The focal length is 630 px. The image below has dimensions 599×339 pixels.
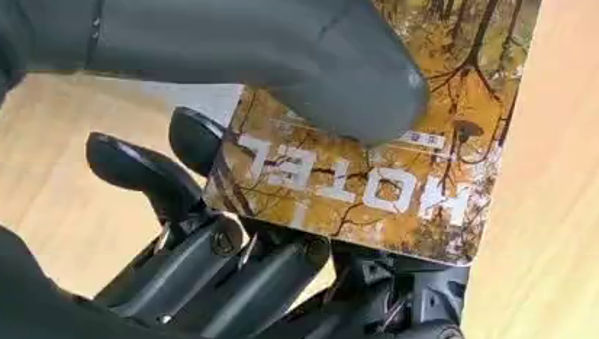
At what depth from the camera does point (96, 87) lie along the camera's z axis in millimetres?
207

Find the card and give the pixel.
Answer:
(466,42)

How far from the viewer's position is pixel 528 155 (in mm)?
272

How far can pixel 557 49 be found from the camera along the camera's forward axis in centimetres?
26.4

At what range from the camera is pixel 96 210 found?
21.7 cm

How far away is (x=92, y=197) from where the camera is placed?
0.215 m

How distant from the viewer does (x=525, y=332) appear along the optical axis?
0.297m

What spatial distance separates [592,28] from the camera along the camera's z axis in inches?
10.53
